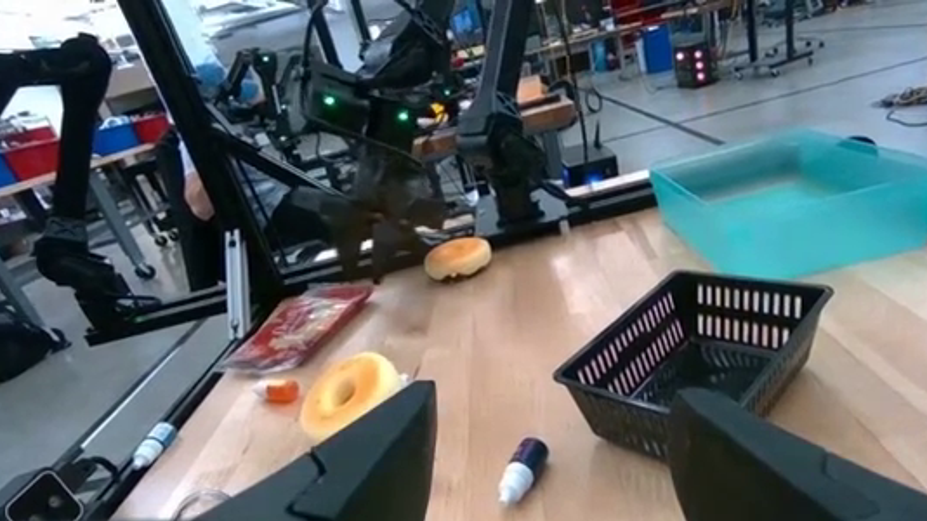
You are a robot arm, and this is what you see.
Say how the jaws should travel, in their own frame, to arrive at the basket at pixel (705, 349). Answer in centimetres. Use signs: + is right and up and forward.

13.9, -11.9, 28.2

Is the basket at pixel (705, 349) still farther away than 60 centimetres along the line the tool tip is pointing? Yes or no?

No.

